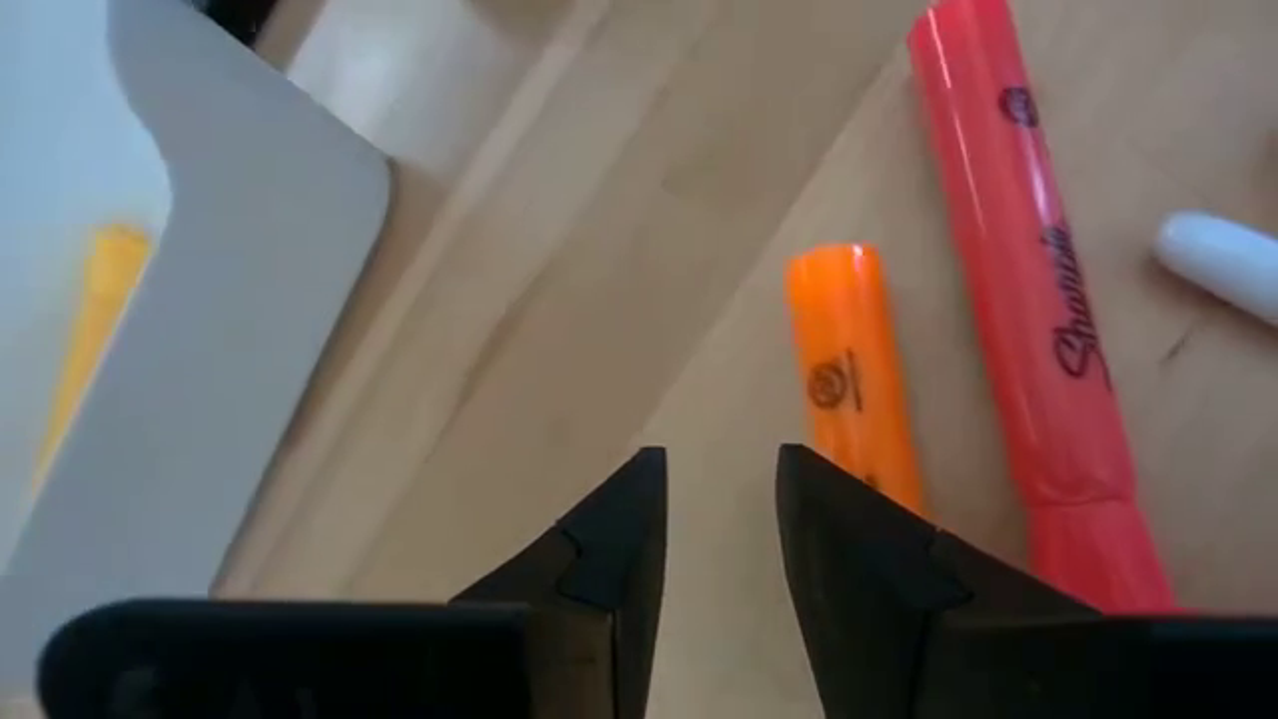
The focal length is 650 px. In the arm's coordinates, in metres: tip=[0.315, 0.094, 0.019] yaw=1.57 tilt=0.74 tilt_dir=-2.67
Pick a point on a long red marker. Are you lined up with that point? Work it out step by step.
Long red marker: pixel (1029, 300)
Spot straight below the gripper: (747, 494)
Gap right in the image ~ 0.053 m
Gap up in the image ~ 0.027 m
Image right, in the arm's axes = (cos(yaw), sin(yaw)) = (cos(1.57), sin(1.57)) = (0.001, 1.000)
Image up, in the arm's axes = (-sin(yaw), cos(yaw)) = (-1.000, 0.001)
Move = gap right * image right + gap up * image up = 0.053 * (0.001, 1.000) + 0.027 * (-1.000, 0.001) = (-0.027, 0.053) m
Goal = tip + move = (0.315, 0.094) + (-0.027, 0.053) = (0.288, 0.147) m
Length of the move = sqrt((-0.027)**2 + 0.053**2) = 0.059 m
Lined up (within 0.02 m)? 0.059 >= 0.02, so no
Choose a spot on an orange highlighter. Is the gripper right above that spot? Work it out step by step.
Orange highlighter: pixel (855, 380)
Spot straight below the gripper: (747, 494)
Gap right in the image ~ 0.024 m
Gap up in the image ~ 0.018 m
Image right, in the arm's axes = (cos(yaw), sin(yaw)) = (cos(1.57), sin(1.57)) = (0.001, 1.000)
Image up, in the arm's axes = (-sin(yaw), cos(yaw)) = (-1.000, 0.001)
Move = gap right * image right + gap up * image up = 0.024 * (0.001, 1.000) + 0.018 * (-1.000, 0.001) = (-0.018, 0.024) m
Goal = tip + move = (0.315, 0.094) + (-0.018, 0.024) = (0.297, 0.118) m
Length of the move = sqrt((-0.018)**2 + 0.024**2) = 0.030 m
Lined up (within 0.02 m)? 0.030 >= 0.02, so no
